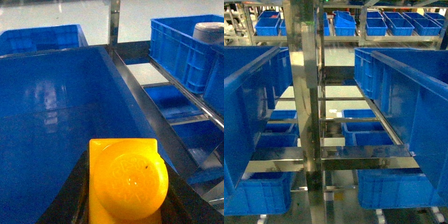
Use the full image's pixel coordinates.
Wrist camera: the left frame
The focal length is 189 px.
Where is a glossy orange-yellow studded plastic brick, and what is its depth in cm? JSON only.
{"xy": [128, 184], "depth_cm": 6.4}
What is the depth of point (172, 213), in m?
0.069
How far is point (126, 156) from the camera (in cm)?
6.8
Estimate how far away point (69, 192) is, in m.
0.067
